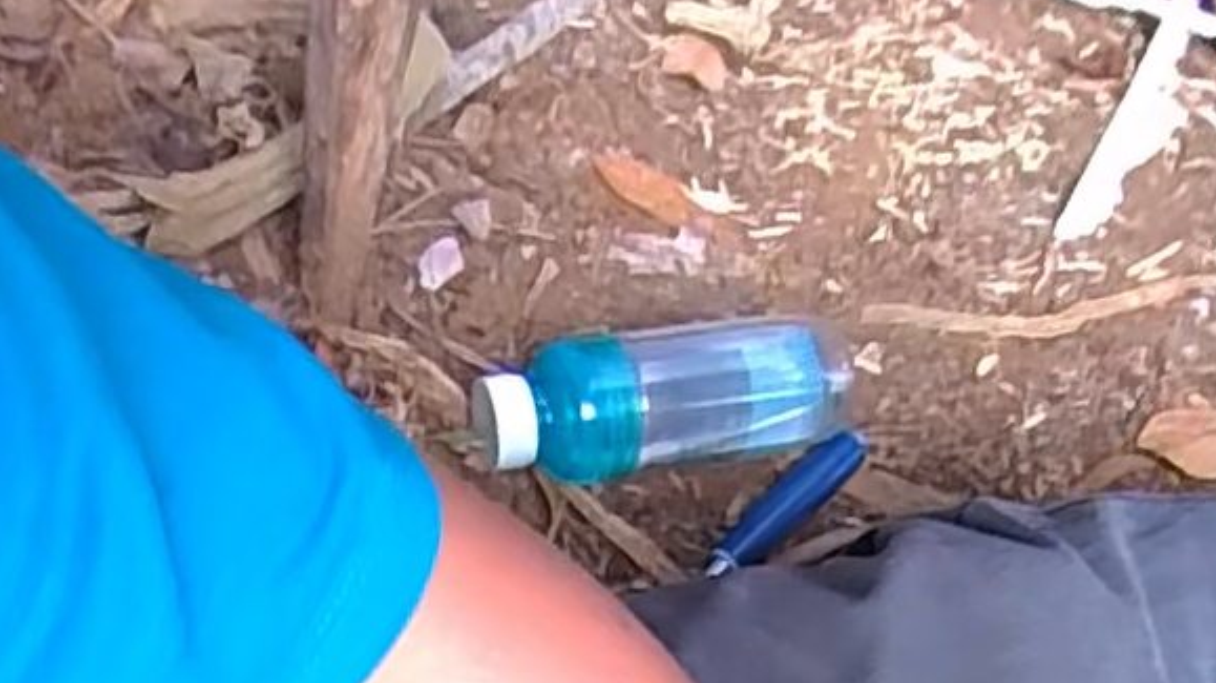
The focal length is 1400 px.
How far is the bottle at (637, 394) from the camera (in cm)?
71.5
